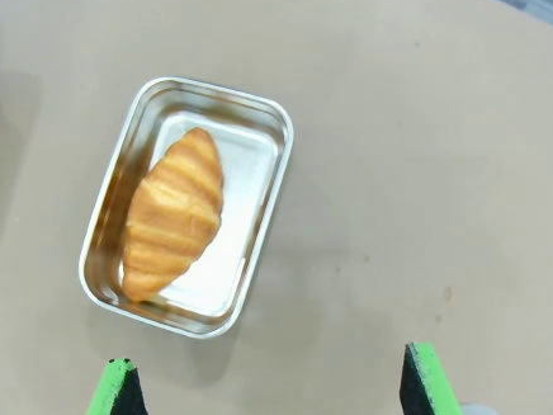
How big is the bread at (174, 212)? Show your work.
True span: about 11.6 cm
Edges: (123, 273), (218, 161)
Span in the image = sqrt((218 - 123)^2 + (273 - 161)^2) = 147 px
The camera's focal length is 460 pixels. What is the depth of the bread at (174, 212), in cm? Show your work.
Distance = focal length * true span / span in the image = 460 * 11.6 / 147 = 36.3 cm
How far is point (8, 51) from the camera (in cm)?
39.8
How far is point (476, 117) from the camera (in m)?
0.38
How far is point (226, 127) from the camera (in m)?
0.39
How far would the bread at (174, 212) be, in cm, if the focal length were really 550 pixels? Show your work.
Distance = focal length * true span / span in the image = 550 * 11.6 / 147 = 43.4 cm
